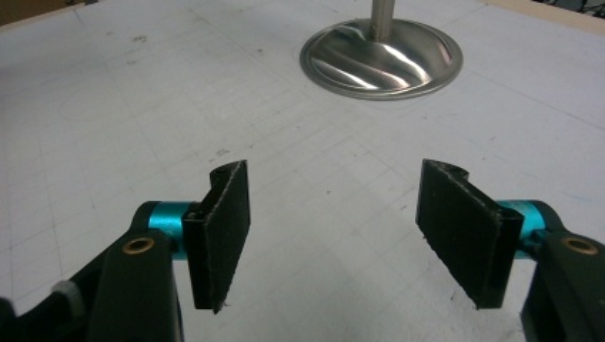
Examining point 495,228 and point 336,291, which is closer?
point 495,228

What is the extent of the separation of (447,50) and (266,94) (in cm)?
16.8

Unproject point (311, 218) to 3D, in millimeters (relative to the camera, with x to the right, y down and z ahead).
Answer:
(6, 28, 179)

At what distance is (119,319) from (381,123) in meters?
0.210

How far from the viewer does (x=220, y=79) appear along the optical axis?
288 millimetres

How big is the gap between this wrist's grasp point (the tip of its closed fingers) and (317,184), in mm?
84

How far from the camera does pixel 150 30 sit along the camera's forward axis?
37.4 cm

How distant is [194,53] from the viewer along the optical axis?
326 mm

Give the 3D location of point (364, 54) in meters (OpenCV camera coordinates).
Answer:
(0.056, -0.104, 0.279)

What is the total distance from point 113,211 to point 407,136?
0.201 metres

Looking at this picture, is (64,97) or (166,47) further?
(166,47)

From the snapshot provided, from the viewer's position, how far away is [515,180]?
18.5cm

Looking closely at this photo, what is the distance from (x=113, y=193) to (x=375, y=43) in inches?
9.81

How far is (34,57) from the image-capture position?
1.143 feet

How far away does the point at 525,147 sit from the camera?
7.93 inches

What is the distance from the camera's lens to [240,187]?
94mm

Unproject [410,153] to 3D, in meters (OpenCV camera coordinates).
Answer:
(0.072, -0.012, 0.207)

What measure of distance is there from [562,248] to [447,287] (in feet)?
0.312

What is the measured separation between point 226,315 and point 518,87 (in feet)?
0.871

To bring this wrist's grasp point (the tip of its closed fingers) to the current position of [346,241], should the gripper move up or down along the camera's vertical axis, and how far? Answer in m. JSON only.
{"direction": "down", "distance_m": 0.032}

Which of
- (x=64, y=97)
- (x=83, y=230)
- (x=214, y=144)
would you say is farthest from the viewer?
(x=64, y=97)

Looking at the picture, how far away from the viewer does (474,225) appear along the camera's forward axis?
3.02 inches

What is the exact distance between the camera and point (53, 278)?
0.551 feet

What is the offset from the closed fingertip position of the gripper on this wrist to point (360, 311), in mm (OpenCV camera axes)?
(18, 59, 31)

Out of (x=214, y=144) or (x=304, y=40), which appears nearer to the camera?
(x=214, y=144)

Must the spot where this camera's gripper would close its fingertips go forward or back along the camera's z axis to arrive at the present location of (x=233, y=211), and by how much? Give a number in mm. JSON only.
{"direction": "back", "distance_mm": 27}

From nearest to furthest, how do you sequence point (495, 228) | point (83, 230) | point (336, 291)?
point (495, 228)
point (336, 291)
point (83, 230)
